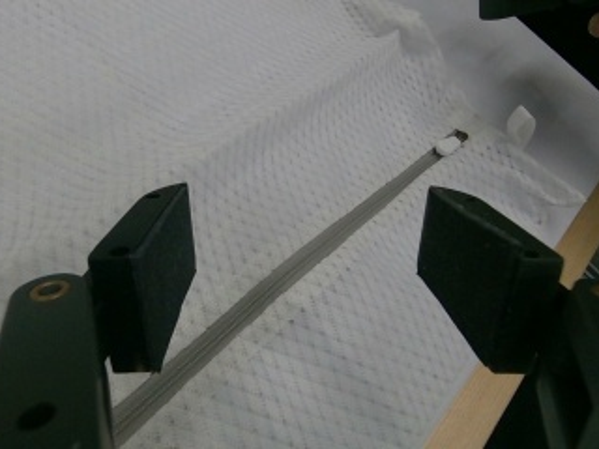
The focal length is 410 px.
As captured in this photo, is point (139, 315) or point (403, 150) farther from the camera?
point (403, 150)

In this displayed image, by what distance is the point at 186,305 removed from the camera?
0.167 meters

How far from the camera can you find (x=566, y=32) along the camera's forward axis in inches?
15.94

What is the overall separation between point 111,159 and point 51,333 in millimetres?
141

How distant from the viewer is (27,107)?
0.181 metres

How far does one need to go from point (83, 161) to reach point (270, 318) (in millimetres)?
110

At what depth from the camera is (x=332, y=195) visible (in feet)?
0.725

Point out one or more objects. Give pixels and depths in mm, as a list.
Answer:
- zipper [296, 272]: 192 mm

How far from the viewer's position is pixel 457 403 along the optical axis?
19.2cm

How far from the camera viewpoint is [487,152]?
279mm

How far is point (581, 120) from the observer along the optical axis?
0.348m

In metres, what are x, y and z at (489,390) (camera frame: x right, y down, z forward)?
(0.093, 0.081, 0.202)

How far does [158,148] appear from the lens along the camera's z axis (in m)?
0.196

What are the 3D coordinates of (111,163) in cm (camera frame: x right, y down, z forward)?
(-8.7, -2.8, 18.4)

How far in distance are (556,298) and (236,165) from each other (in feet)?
0.516

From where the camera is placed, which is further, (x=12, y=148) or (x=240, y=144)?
(x=240, y=144)

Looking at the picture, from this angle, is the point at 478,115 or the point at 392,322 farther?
the point at 478,115

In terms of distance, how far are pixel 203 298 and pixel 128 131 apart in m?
0.091
